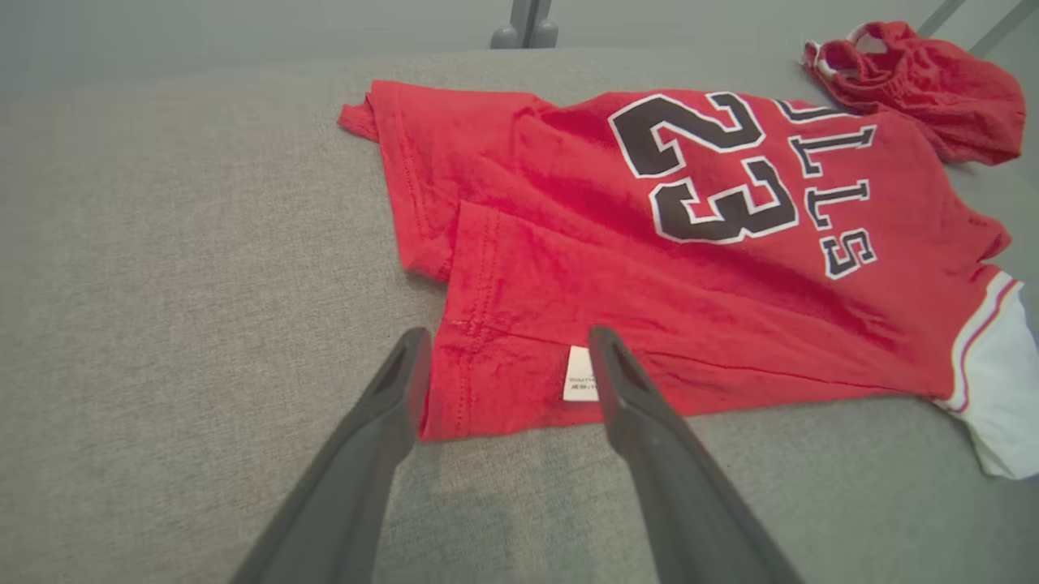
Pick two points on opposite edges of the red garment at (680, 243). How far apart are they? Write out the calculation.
Real size: about 16.4 cm
Endpoints: (671, 90), (690, 414)
Apparent size = sqrt((690 - 671)^2 + (414 - 90)^2) = 325 px
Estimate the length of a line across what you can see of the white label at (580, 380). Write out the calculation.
Real size: about 2.3 cm
Endpoints: (580, 347), (580, 401)
Apparent size = 401 - 347 = 54 px
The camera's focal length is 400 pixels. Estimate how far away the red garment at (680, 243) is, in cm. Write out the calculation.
Distance = focal length * real size / apparent size = 400 * 16.4 / 325 = 20.2 cm
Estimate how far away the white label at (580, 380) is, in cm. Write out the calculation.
Distance = focal length * real size / apparent size = 400 * 2.3 / 54 = 17.0 cm
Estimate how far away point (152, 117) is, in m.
0.232
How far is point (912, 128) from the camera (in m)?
0.229
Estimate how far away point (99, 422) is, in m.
0.141
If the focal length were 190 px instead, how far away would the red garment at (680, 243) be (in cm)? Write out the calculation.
Distance = focal length * real size / apparent size = 190 * 16.4 / 325 = 9.6 cm
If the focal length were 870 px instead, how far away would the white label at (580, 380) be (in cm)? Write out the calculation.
Distance = focal length * real size / apparent size = 870 * 2.3 / 54 = 37.1 cm
